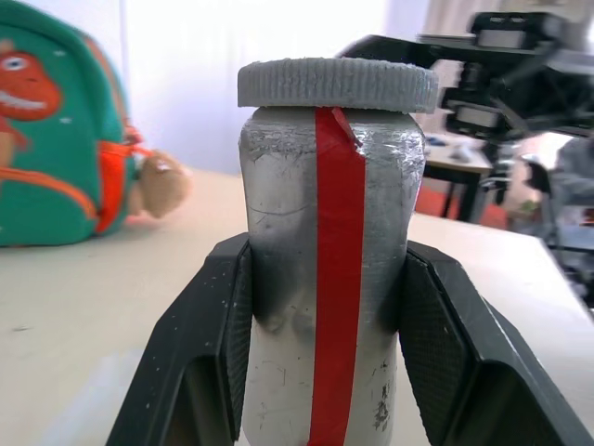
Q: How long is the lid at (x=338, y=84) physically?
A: 0.042 m
